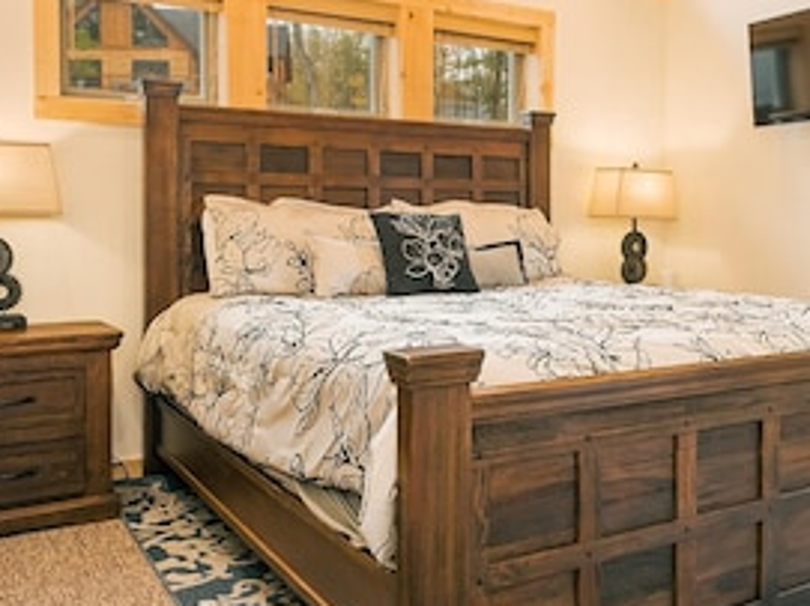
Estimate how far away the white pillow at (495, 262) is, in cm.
370.5
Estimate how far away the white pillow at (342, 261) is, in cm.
337.5
